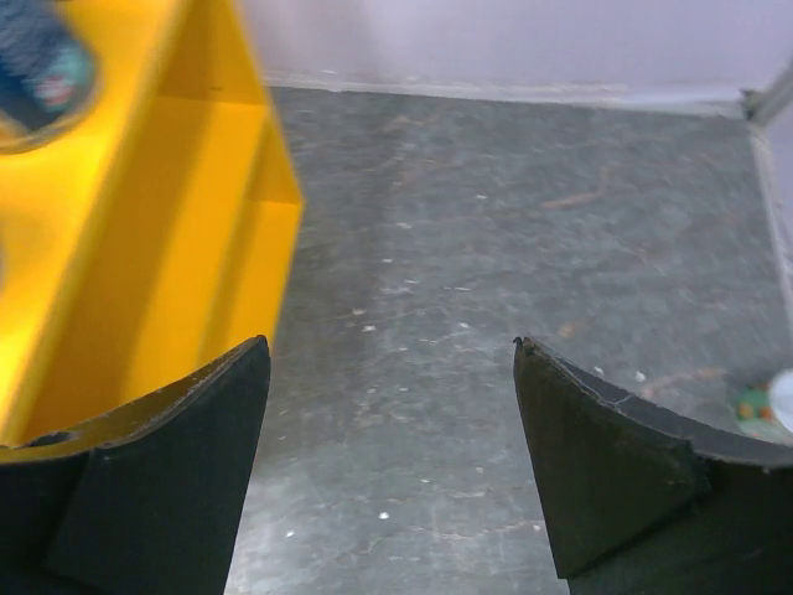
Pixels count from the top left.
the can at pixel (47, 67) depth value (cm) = 22.2
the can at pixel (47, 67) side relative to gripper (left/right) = left
